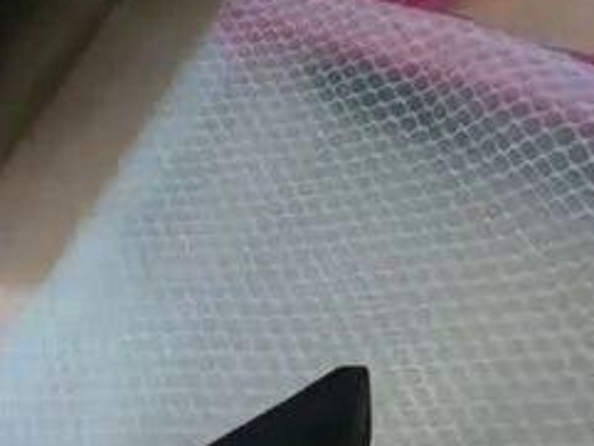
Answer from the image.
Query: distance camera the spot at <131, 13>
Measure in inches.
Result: approx. 11.4 inches
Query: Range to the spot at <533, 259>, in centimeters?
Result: approx. 15.6 centimeters
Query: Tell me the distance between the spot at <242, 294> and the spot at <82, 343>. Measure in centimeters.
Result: approx. 4.5 centimeters
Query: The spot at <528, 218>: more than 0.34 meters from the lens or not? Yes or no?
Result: no
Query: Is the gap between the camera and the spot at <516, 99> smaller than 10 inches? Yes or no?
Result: yes
